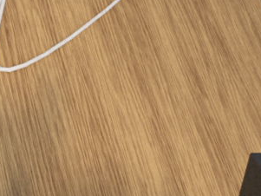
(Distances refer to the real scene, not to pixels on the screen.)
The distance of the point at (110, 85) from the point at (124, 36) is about 5 centimetres.
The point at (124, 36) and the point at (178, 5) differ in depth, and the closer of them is the point at (124, 36).
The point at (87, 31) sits 32 centimetres from the camera.
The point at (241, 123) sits 36 centimetres from the camera.
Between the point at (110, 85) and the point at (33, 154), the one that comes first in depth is the point at (33, 154).
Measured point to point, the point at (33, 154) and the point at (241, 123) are 20 centimetres apart.
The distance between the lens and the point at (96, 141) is 28 centimetres.
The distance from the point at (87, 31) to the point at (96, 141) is 9 centimetres.
